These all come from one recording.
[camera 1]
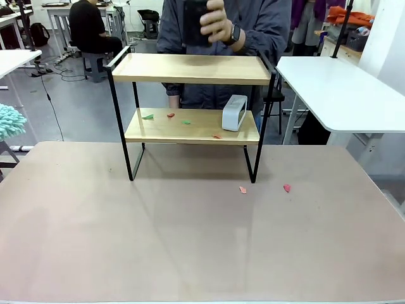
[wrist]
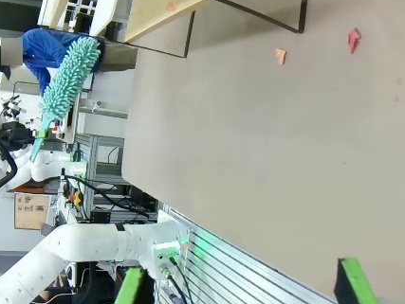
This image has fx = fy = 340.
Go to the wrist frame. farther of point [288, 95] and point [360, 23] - point [288, 95]
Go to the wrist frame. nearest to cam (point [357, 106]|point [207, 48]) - point [357, 106]
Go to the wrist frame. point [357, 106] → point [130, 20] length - 55.7 cm
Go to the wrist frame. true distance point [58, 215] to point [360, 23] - 310.2 cm
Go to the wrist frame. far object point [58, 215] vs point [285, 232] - point [58, 215]
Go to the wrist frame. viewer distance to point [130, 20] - 74.1 cm
